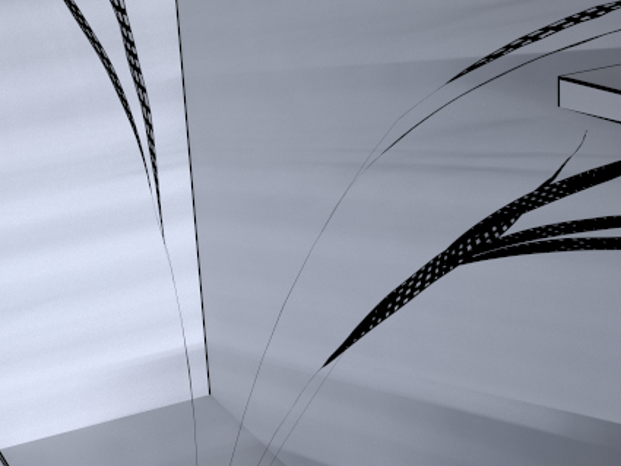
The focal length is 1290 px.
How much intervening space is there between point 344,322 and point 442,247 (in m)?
0.46

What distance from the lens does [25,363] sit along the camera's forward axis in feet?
10.5

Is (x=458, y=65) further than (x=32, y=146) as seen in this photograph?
No

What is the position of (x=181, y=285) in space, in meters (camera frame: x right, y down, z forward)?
(-0.34, 0.14, 3.37)

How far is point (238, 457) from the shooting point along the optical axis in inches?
125

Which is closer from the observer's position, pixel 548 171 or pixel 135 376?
pixel 548 171

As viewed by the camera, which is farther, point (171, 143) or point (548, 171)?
point (171, 143)

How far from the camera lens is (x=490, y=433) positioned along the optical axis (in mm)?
2287

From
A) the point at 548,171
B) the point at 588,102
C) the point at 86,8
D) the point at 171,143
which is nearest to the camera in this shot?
the point at 588,102

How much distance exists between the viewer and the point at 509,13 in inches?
78.1

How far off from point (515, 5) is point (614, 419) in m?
0.63

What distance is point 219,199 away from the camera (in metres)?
3.16

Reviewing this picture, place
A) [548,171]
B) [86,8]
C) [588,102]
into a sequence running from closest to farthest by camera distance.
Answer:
[588,102]
[548,171]
[86,8]

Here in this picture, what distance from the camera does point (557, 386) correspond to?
2.08m

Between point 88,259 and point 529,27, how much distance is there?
159 centimetres

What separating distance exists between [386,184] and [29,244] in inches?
43.3

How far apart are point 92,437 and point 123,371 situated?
19 centimetres

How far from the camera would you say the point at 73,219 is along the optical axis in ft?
10.4

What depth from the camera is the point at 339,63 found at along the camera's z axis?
2.48 metres

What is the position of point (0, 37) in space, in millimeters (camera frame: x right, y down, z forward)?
(-728, -461, 2957)

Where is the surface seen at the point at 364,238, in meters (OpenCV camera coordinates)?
(0.10, 0.01, 2.54)

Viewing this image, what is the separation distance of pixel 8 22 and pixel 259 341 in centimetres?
97

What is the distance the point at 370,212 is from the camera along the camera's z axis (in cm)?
250
